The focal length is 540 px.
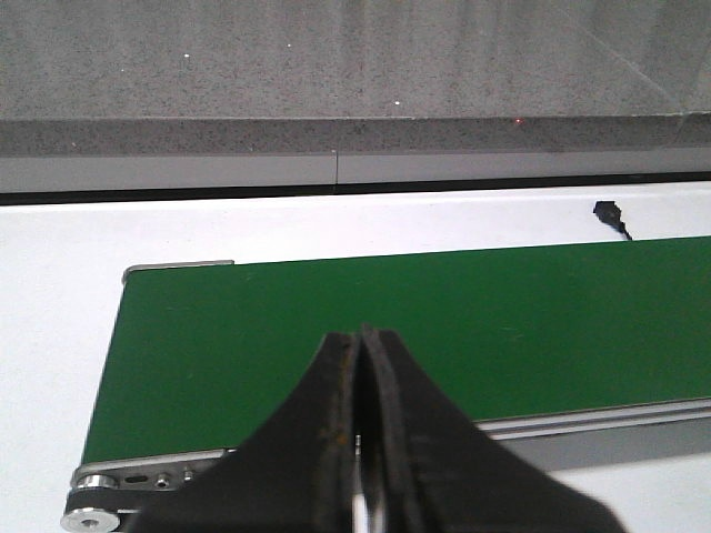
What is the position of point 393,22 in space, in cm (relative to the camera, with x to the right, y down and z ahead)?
(5.2, -30.7, 76.6)

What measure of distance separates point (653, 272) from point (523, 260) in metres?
0.100

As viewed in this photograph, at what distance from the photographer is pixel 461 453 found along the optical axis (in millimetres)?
70

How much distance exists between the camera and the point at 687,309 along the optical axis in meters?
0.400

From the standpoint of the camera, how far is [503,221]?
587mm

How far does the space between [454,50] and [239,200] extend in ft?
1.112

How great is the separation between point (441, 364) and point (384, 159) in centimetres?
29.5

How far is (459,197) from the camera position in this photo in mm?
617

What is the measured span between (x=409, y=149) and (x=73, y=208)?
1.153 feet

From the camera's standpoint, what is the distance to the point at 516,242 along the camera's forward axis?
56.0 cm

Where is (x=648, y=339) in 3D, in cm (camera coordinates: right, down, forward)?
(19.9, 6.6, 37.5)

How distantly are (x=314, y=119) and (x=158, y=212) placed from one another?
189 millimetres

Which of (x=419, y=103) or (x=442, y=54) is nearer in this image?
(x=419, y=103)

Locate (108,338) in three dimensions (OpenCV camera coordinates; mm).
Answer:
(-198, 77, 438)

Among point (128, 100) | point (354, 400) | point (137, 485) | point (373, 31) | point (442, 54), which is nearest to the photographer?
point (354, 400)

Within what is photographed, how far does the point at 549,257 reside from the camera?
438 mm

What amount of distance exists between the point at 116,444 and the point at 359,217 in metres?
0.339

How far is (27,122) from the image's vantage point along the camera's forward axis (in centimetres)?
50.7

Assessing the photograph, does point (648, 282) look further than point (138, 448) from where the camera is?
Yes

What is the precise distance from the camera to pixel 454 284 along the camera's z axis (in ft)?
1.338

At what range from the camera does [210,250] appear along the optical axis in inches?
20.71

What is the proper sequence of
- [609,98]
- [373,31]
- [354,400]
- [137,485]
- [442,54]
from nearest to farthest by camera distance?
[354,400] < [137,485] < [609,98] < [442,54] < [373,31]
